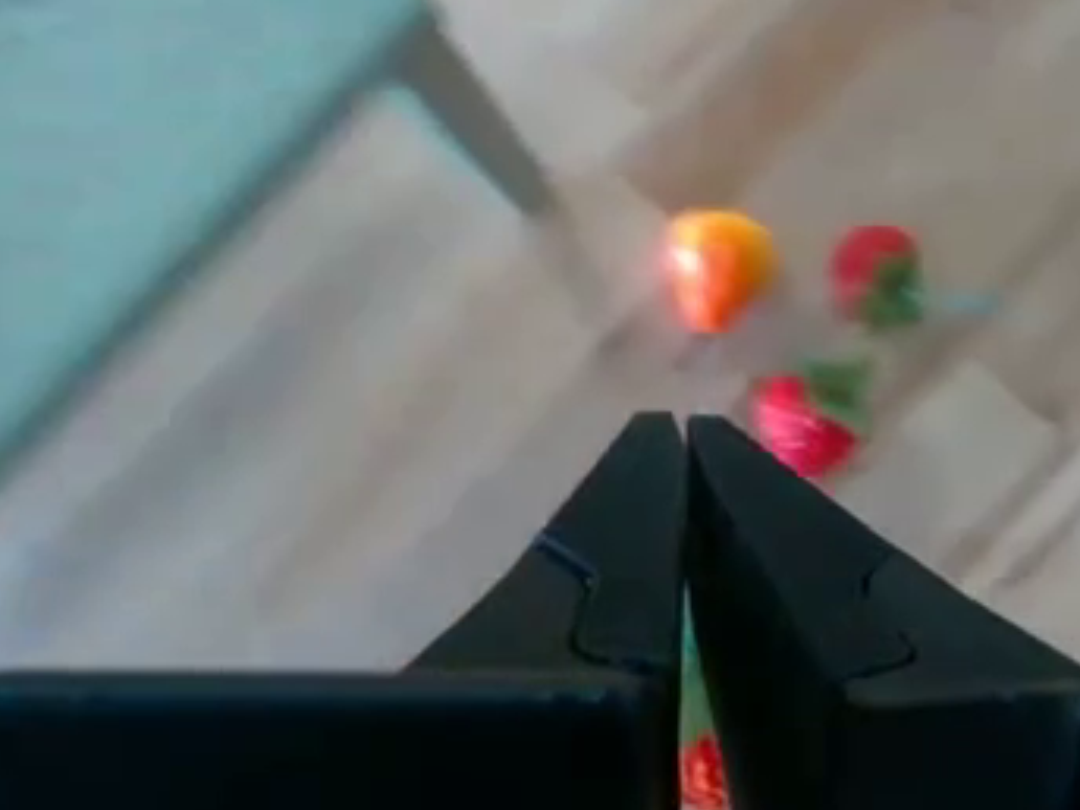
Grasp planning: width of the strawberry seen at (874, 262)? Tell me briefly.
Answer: Roughly 2.6 cm.
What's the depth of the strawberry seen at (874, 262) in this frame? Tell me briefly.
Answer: I'd say 31.3 cm.
